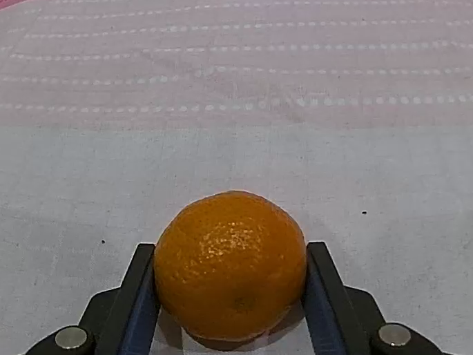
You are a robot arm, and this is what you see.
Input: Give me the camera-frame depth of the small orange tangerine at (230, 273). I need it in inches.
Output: 3.9 inches
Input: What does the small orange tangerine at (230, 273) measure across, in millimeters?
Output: 41 millimeters
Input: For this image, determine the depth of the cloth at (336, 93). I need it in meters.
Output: 0.186 meters
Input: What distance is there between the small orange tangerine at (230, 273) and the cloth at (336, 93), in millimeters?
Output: 113 millimeters
